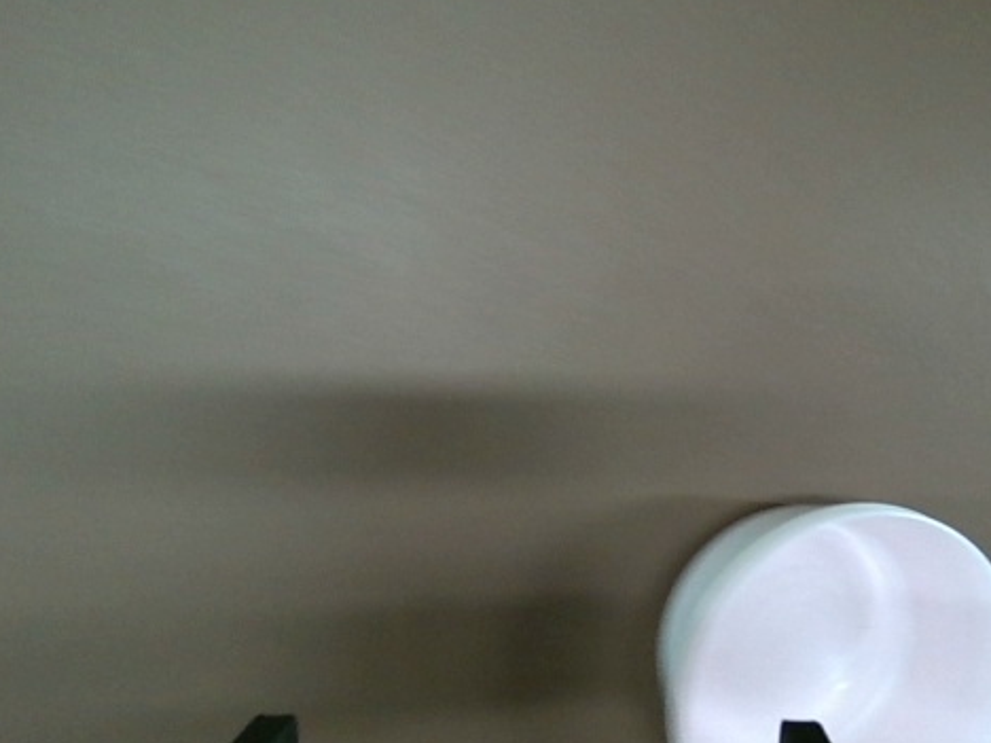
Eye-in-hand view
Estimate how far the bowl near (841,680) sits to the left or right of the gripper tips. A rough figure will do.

104 mm right

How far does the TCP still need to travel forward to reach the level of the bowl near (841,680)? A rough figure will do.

142 mm

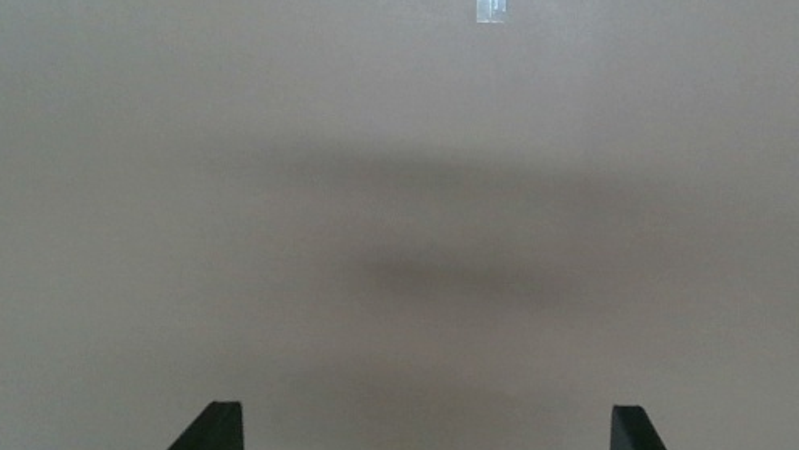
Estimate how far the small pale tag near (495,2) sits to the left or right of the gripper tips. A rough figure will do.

31 mm right

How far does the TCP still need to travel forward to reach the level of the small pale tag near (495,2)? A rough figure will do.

367 mm

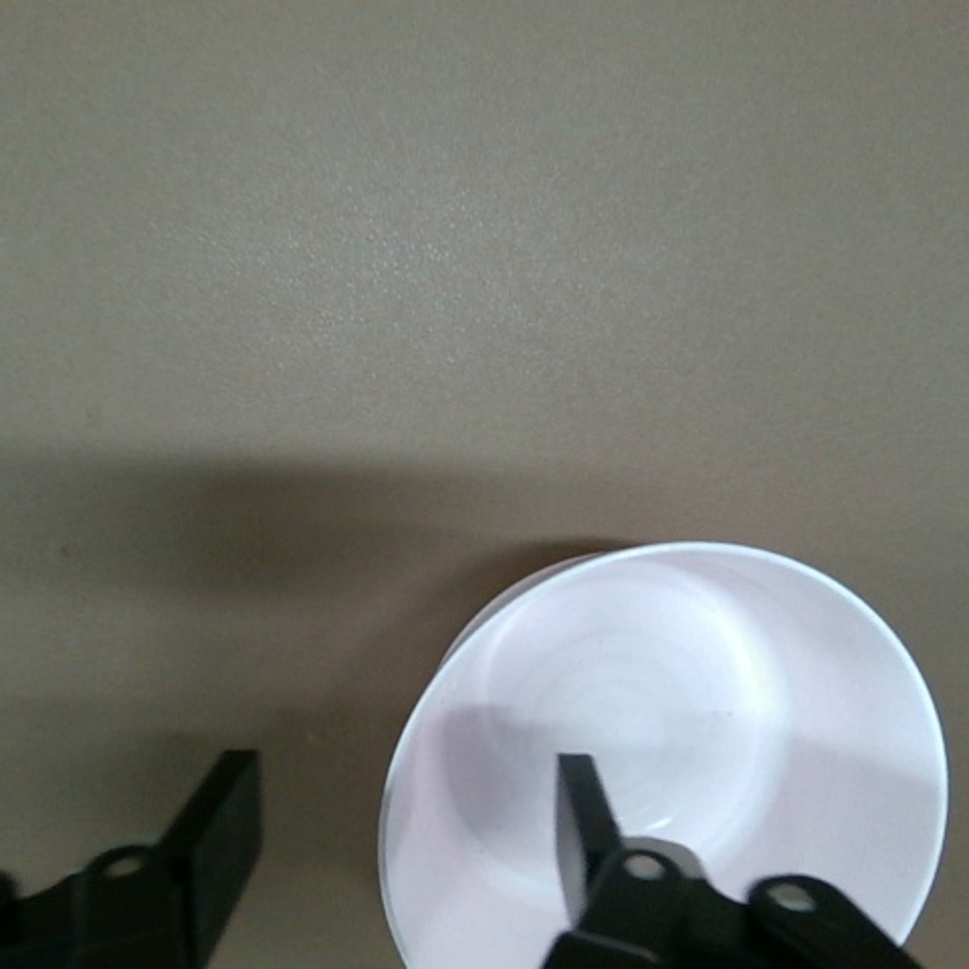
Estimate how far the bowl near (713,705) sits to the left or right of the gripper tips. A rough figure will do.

75 mm right

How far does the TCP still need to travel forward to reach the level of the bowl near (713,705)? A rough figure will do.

34 mm

